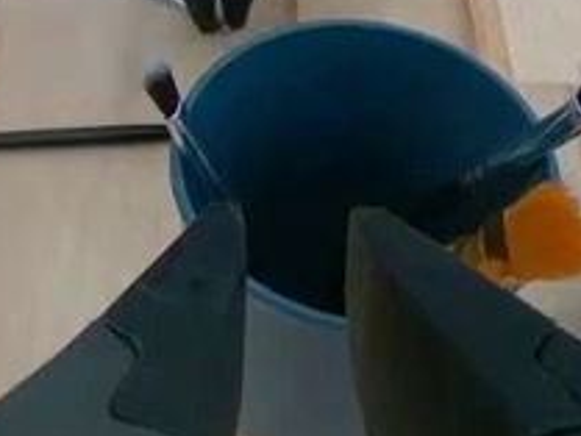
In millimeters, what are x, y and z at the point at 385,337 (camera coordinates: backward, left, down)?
(-91, -9, 12)

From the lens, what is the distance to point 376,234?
98mm

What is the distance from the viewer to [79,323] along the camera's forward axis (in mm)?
304

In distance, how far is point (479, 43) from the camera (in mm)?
398

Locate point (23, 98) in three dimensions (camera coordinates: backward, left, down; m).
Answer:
(-0.356, 0.109, -0.048)

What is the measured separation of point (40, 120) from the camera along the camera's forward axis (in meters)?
0.351

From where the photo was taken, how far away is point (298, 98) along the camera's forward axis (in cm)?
23.0

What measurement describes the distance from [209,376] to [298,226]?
190 mm

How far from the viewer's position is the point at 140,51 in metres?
0.377

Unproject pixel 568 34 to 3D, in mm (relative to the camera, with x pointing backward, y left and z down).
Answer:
(-405, -123, -82)

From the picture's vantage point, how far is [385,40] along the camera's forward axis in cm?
22.0

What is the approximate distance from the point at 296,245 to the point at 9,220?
12.0 cm

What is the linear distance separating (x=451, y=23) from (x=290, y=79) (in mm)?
199

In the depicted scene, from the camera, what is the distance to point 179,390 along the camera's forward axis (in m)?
0.064

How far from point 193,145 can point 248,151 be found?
30mm

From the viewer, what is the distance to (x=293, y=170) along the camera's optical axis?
245 millimetres
